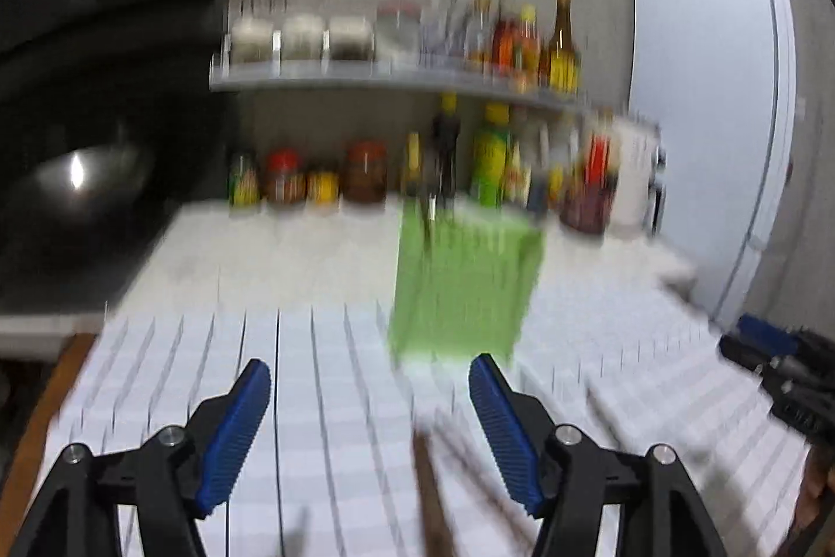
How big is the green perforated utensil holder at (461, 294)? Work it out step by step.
Actual size ~ 14.8 cm
Edge pixels: (458, 357), (475, 218)
Size in pixels = sqrt((475 - 458)**2 + (357 - 218)**2) = 140 px
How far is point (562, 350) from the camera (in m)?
0.372
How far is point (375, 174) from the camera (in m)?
0.703
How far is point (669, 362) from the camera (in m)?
0.342
